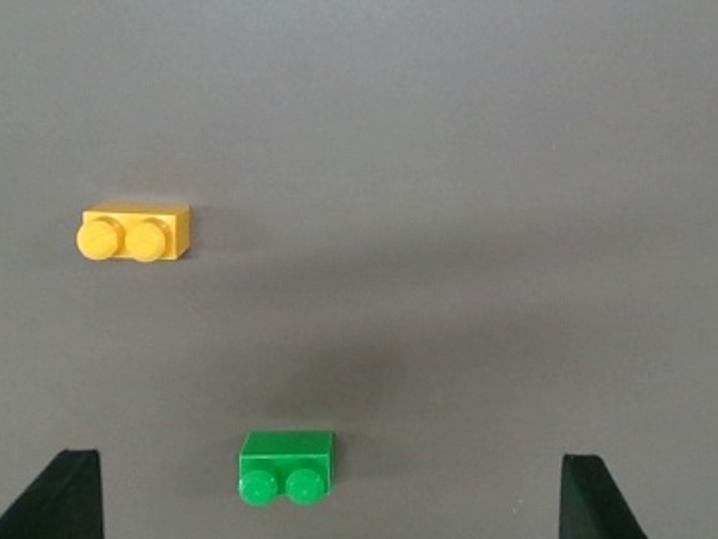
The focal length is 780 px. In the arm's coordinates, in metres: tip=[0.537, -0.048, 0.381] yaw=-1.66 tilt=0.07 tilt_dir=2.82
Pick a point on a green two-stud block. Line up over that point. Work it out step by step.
Green two-stud block: at (282, 461)
Where the gripper would land: (378, 180)
Error right in the picture ≈ -0.069 m
Error up in the picture ≈ -0.189 m
Picture right, in the arm's axes = (cos(yaw), sin(yaw)) = (cos(-1.66), sin(-1.66)) = (-0.089, -0.996)
Picture up, in the arm's axes = (-sin(yaw), cos(yaw)) = (0.996, -0.089)
Move = error right * picture right + error up * picture up = -0.069 * (-0.089, -0.996) + (-0.189) * (0.996, -0.089) = (-0.182, 0.086) m
New position = tip + move = (0.537, -0.048) + (-0.182, 0.086) = (0.355, 0.038) m
Distance to move = sqrt((-0.182)^2 + 0.086^2) = 0.201 m
Already lined up (within 0.02 m)? 0.201 >= 0.02, so no
